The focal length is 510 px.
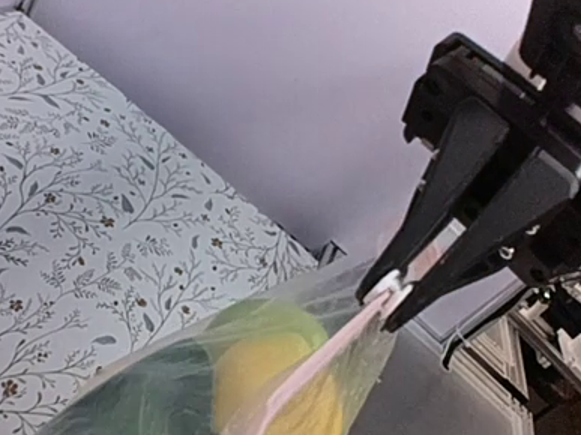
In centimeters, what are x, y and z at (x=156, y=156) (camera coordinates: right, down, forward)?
(-20.0, -9.2, 74.6)

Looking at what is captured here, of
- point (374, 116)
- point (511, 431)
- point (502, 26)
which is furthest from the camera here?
point (511, 431)

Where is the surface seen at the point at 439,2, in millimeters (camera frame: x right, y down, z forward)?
(223, -308, 680)

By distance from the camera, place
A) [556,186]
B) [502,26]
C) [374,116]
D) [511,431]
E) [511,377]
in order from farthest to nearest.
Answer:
[511,377], [511,431], [374,116], [502,26], [556,186]

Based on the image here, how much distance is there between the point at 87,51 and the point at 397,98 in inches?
22.01

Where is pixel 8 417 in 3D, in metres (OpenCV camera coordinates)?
(-0.225, 0.166, 0.349)

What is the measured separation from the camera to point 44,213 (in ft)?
1.73

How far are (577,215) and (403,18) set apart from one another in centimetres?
60.4

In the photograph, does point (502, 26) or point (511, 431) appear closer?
point (502, 26)

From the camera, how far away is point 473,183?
17.6cm

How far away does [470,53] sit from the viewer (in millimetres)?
188

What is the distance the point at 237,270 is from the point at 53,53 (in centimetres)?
48.6

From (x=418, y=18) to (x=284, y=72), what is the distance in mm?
225

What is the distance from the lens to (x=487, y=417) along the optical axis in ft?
2.73

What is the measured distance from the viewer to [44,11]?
852 mm

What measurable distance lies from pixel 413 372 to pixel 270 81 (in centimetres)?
51.5

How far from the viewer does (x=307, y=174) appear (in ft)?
2.75

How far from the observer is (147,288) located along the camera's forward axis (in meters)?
0.55

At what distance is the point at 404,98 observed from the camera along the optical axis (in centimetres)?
74.9

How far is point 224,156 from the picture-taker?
86.5 centimetres

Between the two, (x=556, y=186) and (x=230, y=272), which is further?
(x=230, y=272)

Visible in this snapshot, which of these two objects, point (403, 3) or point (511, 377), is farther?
point (511, 377)

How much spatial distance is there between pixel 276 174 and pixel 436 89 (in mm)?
663
